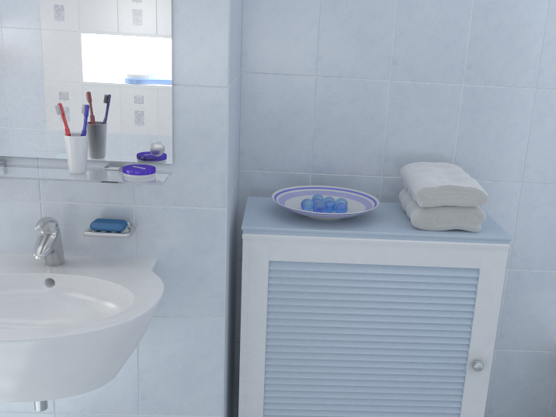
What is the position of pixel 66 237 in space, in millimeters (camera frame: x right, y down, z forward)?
(-589, 81, 1965)

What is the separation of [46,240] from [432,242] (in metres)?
1.09

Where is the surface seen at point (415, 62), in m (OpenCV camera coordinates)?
(0.47, -0.49, 2.32)

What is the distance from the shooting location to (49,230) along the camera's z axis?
1.84 meters

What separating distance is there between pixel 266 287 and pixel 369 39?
89cm

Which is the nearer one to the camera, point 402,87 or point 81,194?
point 81,194

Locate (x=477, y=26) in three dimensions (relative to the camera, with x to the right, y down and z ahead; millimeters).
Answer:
(665, -609, 2283)

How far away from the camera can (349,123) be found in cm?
238

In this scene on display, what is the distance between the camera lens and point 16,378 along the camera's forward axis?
155 cm

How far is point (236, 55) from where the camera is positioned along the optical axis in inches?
82.1

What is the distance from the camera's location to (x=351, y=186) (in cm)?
244

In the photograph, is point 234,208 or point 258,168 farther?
point 258,168

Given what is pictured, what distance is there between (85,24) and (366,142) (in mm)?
1018

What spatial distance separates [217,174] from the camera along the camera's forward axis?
191 centimetres

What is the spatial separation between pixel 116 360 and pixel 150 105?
667 millimetres

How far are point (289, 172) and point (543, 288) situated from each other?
106 centimetres

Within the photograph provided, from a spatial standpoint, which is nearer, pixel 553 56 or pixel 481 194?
pixel 481 194

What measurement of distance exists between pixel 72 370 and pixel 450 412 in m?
1.25

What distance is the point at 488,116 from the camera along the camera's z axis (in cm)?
236

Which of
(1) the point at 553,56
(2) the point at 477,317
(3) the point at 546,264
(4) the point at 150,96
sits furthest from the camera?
(3) the point at 546,264

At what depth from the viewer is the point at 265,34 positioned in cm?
230

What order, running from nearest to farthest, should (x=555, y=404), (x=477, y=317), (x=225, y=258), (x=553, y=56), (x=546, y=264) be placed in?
(x=225, y=258) < (x=477, y=317) < (x=553, y=56) < (x=546, y=264) < (x=555, y=404)

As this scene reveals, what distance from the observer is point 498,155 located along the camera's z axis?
2400mm
